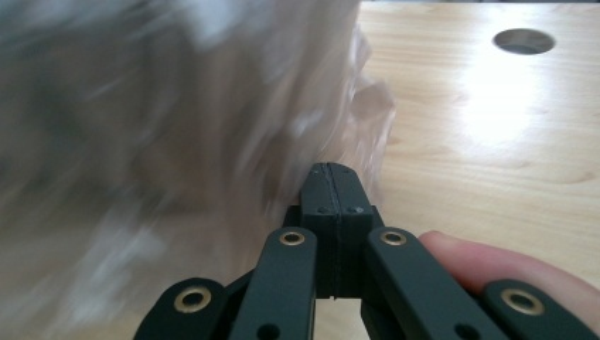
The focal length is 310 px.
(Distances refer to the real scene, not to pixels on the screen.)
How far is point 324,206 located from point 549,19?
0.377 m

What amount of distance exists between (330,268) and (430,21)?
35.8 cm

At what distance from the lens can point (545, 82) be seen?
25.2cm

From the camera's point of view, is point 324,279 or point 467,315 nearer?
point 467,315

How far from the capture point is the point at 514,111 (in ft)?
0.773

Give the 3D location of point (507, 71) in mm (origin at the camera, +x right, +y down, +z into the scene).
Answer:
(183, -86, 269)

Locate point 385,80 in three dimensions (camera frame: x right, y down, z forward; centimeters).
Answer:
(8.1, -8.4, 28.7)

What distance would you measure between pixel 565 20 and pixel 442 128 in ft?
0.688

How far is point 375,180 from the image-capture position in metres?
0.212

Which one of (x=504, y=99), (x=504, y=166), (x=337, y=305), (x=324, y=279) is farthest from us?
(x=504, y=99)

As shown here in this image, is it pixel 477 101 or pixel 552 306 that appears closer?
pixel 552 306

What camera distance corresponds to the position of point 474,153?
0.704ft

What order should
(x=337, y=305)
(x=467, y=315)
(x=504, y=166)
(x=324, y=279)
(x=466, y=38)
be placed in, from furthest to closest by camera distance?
(x=466, y=38), (x=504, y=166), (x=337, y=305), (x=324, y=279), (x=467, y=315)

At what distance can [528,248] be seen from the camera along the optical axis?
16.7 centimetres

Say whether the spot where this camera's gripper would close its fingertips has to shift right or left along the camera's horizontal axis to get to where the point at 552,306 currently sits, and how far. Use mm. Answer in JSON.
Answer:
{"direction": "right", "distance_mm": 33}

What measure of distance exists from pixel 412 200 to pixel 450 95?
0.380 feet

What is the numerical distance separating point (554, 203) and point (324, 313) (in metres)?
0.150

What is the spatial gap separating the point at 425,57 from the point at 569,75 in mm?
116

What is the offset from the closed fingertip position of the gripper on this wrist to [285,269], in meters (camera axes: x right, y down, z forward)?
(-0.012, 0.013, -0.052)

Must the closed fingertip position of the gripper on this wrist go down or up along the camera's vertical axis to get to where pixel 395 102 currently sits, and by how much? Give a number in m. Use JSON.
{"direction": "up", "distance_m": 0.064}

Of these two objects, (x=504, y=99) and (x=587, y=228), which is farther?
(x=504, y=99)

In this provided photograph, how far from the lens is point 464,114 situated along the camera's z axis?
0.242 meters

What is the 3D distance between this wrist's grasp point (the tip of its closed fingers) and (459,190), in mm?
127

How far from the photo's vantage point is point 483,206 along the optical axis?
18.7 centimetres

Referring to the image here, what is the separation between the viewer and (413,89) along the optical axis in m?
0.272

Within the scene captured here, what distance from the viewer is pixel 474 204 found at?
0.189 m

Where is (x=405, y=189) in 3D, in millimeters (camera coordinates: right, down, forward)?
(71, 13, 205)
